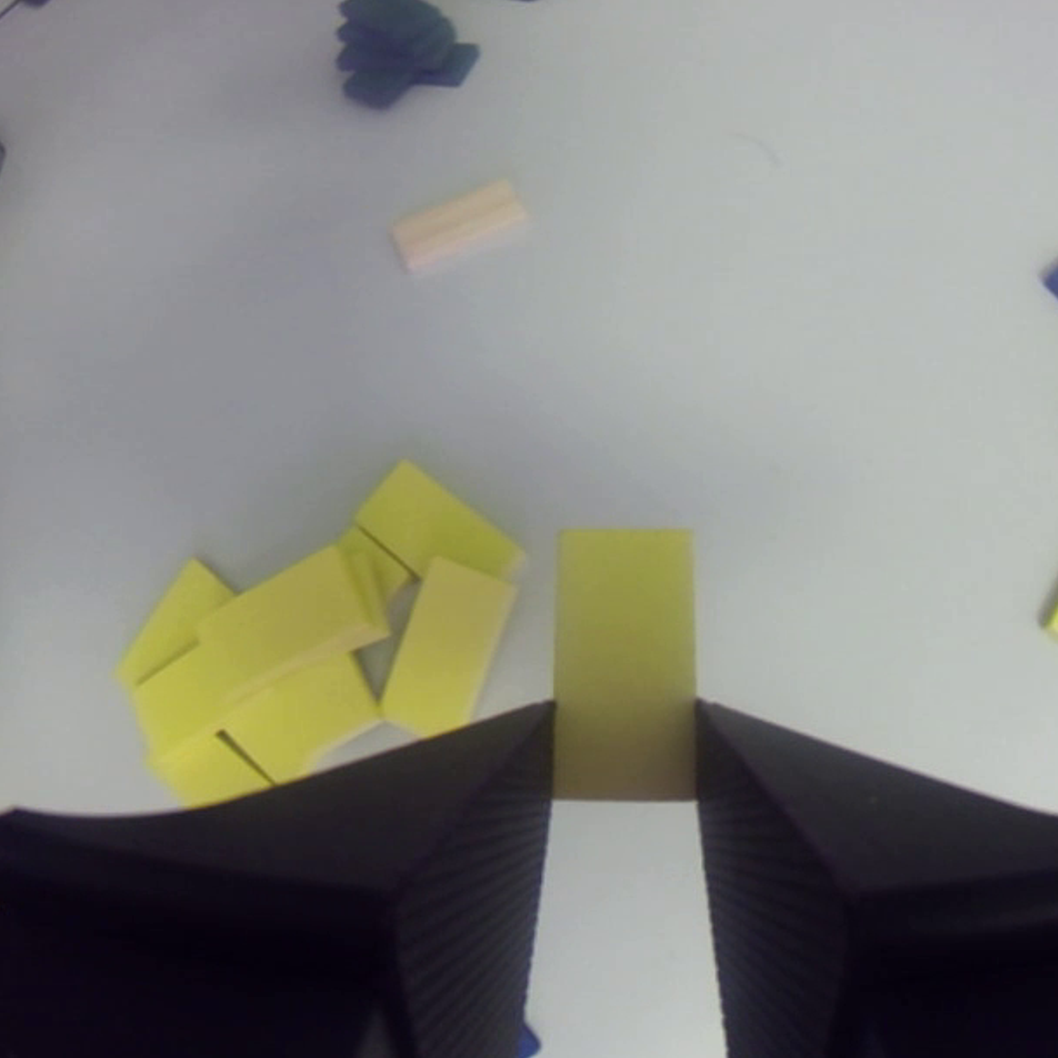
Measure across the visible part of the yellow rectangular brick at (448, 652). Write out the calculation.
True span ~ 2.2 cm
Opposite edges: (402, 636), (489, 667)
Apparent span = sqrt((489 - 402)**2 + (667 - 636)**2) = 92 px
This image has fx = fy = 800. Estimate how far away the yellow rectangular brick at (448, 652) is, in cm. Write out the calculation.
Distance from the camera = focal length * true span / apparent span = 800 * 2.2 / 92 = 19.1 cm
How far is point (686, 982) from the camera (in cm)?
16.3
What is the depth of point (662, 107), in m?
0.252
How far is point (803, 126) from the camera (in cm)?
24.8
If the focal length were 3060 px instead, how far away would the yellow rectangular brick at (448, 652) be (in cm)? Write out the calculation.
Distance from the camera = focal length * true span / apparent span = 3060 * 2.2 / 92 = 73.2 cm
